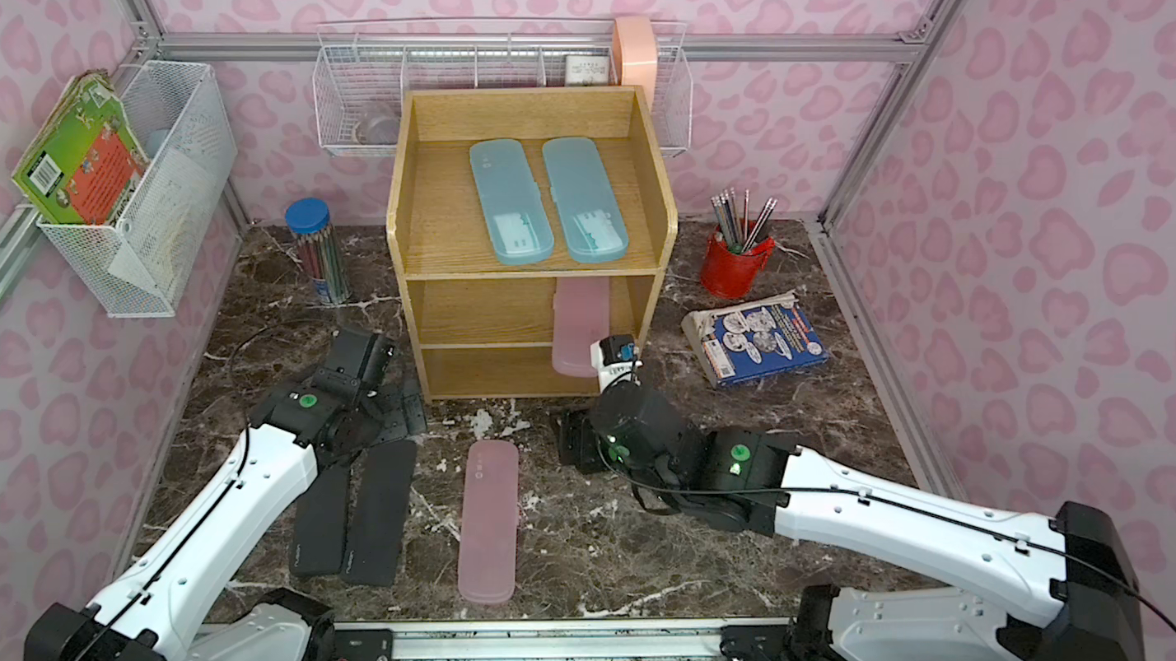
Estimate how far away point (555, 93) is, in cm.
83.7
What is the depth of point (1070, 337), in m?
0.761
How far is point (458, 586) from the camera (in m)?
0.799
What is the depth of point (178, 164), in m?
0.892
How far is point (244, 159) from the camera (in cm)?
116.5
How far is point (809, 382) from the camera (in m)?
1.002
